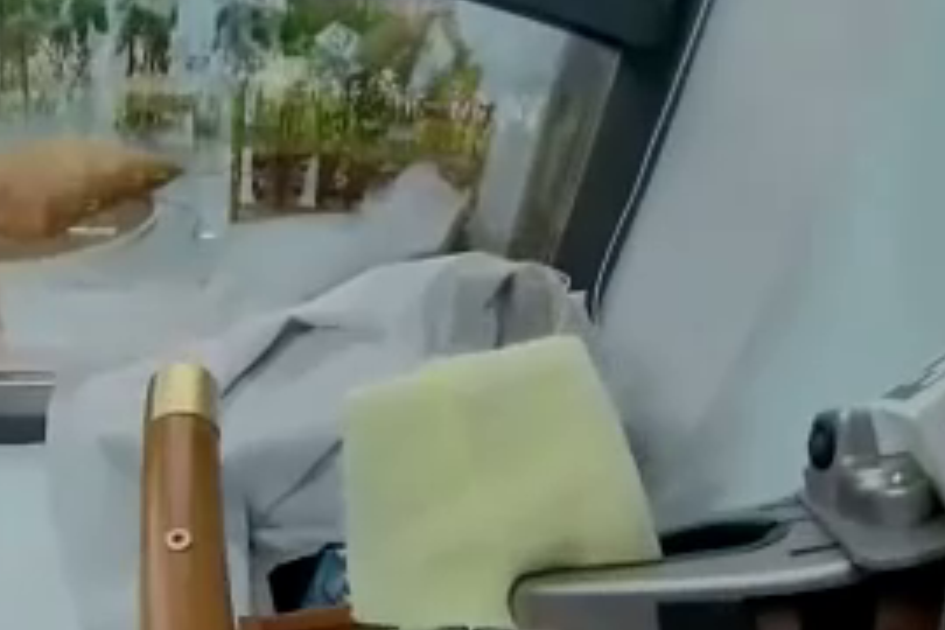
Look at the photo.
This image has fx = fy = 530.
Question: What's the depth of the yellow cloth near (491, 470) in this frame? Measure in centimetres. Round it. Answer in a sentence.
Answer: The yellow cloth near (491, 470) is at a depth of 16 cm.

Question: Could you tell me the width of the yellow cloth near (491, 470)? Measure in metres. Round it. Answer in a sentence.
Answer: The width across the yellow cloth near (491, 470) works out to 0.09 m.

